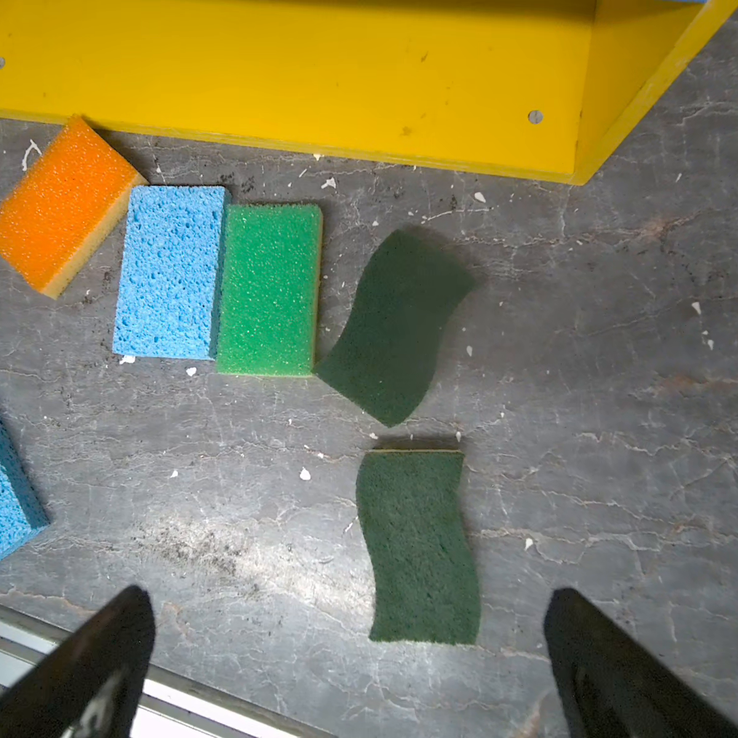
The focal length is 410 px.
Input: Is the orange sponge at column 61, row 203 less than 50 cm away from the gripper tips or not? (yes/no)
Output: yes
